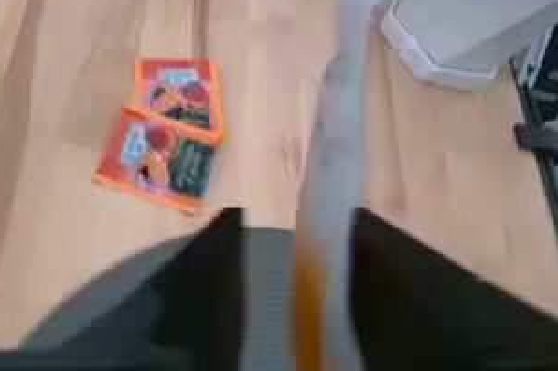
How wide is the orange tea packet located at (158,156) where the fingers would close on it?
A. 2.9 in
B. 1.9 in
A

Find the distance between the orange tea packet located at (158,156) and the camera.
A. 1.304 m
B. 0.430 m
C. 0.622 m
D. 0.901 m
B

